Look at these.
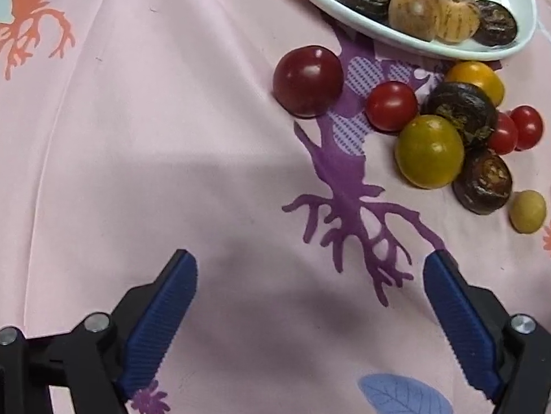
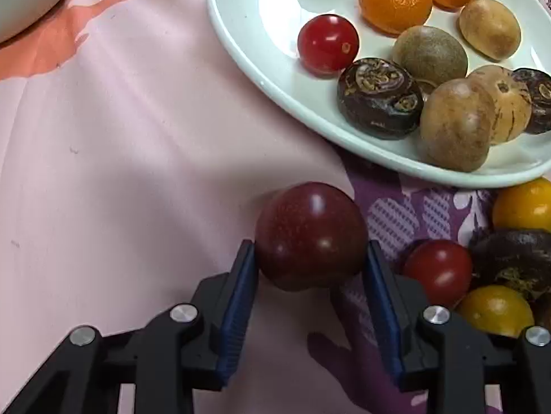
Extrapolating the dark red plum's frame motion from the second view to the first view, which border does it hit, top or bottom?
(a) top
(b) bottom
a
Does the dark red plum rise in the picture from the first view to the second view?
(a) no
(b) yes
a
